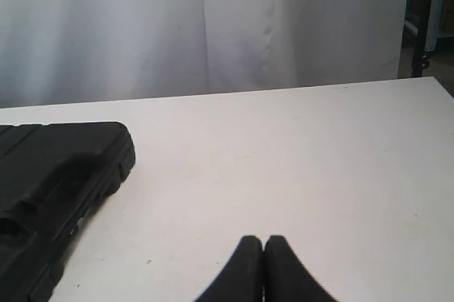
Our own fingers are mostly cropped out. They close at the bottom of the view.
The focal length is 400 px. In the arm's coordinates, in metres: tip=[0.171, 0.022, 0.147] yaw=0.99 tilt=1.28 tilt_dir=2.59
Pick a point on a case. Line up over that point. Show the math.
Case: pixel (49, 200)
Spot straight below the gripper: below the image
Error right in the image ≈ -0.207 m
Error up in the image ≈ 0.215 m
Image right, in the arm's axes = (cos(yaw), sin(yaw)) = (cos(0.99), sin(0.99)) = (0.549, 0.836)
Image up, in the arm's axes = (-sin(yaw), cos(yaw)) = (-0.836, 0.549)
Move = error right · image right + error up · image up = -0.207 · (0.549, 0.836) + 0.215 · (-0.836, 0.549) = (-0.293, -0.055) m
Goal = tip + move = (0.171, 0.022) + (-0.293, -0.055) = (-0.122, -0.033) m
Length of the move = √((-0.293)² + (-0.055)²) = 0.298 m
Lined up already (within 0.02 m)? 0.298 ≥ 0.02, so no
